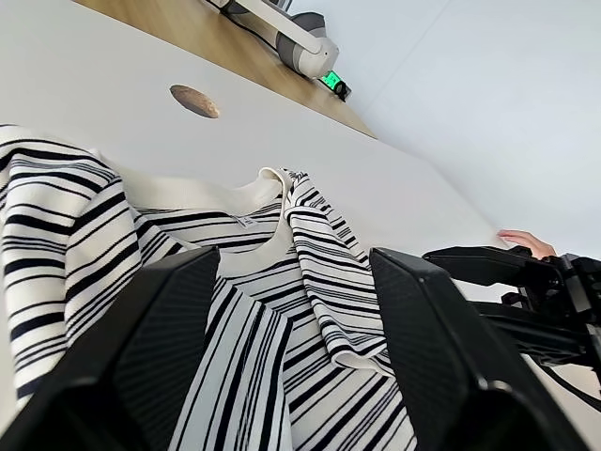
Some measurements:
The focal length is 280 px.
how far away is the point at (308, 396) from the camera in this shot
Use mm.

~148 millimeters

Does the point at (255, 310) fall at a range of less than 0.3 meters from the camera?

yes

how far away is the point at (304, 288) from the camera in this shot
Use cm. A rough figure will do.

~19 centimeters

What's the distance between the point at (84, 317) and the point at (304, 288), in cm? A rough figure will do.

~12 centimeters

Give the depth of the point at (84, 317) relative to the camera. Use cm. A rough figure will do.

~10 centimeters

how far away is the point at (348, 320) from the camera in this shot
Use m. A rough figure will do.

~0.20 meters

